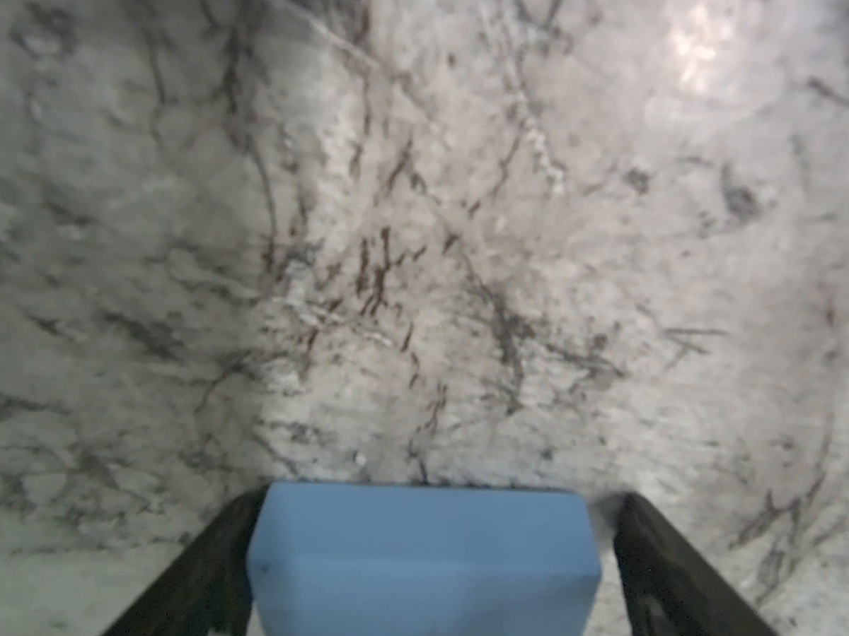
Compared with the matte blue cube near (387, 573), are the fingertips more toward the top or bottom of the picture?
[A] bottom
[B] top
B
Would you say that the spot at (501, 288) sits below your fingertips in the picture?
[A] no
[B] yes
A
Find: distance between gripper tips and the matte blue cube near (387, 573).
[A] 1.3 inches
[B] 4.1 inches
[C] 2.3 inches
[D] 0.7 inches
D
